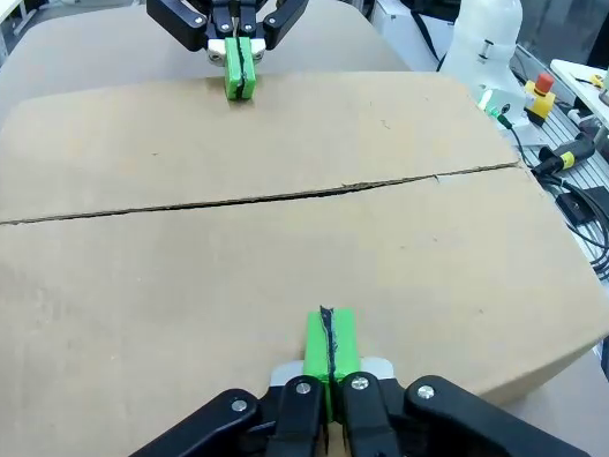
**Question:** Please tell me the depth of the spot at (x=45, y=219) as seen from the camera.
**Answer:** 19.1 centimetres.

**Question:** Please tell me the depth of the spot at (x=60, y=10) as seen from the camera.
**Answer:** 276.5 centimetres.

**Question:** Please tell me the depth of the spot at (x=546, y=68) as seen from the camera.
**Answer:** 281.8 centimetres.

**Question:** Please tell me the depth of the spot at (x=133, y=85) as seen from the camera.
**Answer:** 27.4 centimetres.

